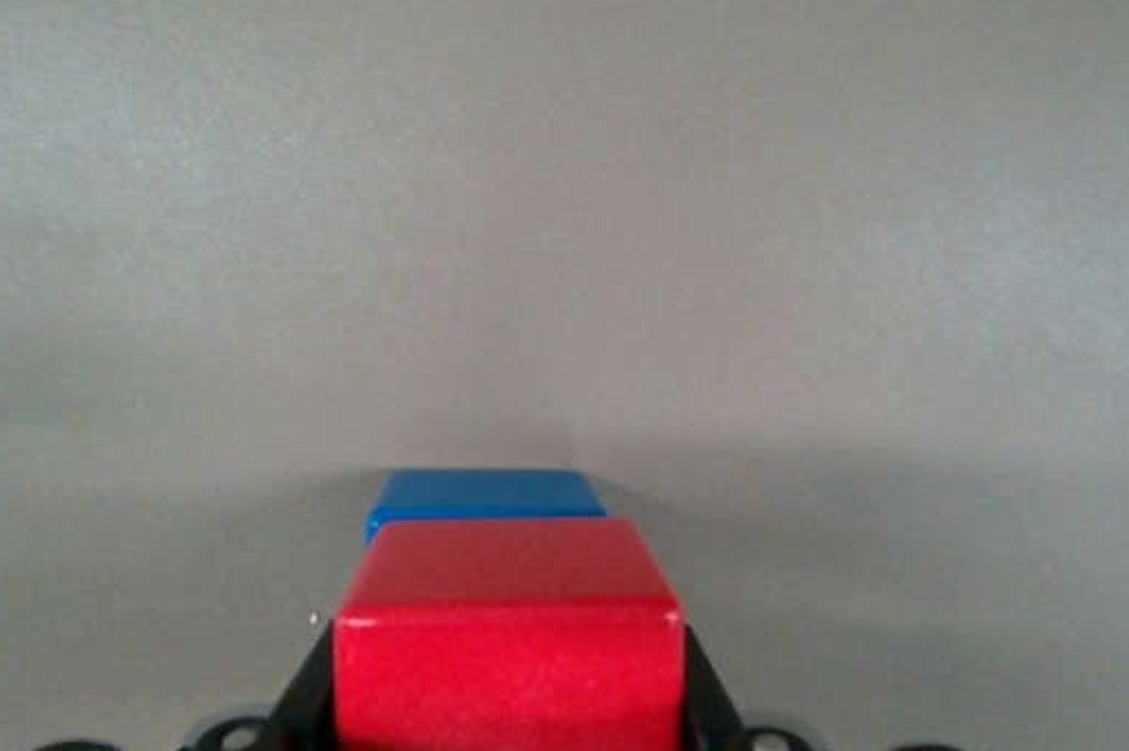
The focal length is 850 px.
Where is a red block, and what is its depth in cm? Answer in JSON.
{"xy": [510, 651], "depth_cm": 12.4}
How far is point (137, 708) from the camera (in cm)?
21.2
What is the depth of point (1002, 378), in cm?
23.0
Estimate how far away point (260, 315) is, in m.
0.21
